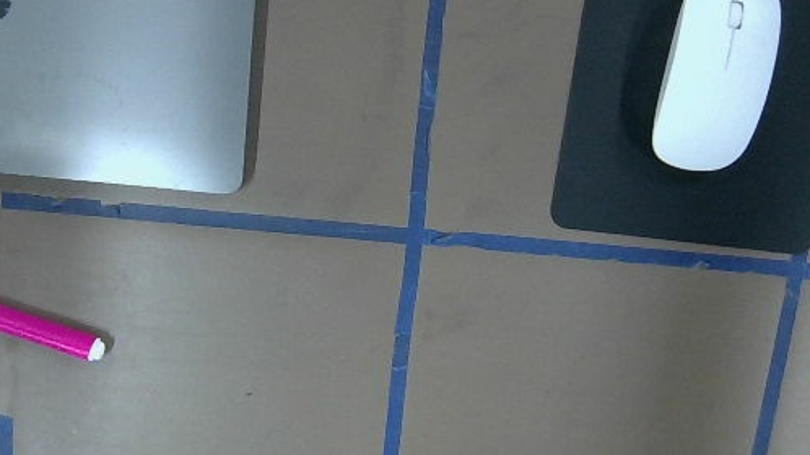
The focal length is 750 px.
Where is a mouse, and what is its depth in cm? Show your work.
Pixel: (722, 54)
Edge pixels: (666, 58), (769, 84)
Size in the image = √((769 − 666)² + (84 − 58)²) = 106 px
Actual size ≈ 6.1 cm
Distance from the camera = focal length × actual size ÷ size in the image = 750 × 6.1 ÷ 106 = 43.2 cm
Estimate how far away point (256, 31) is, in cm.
43.4
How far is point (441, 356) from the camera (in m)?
0.474
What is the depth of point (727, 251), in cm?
46.4
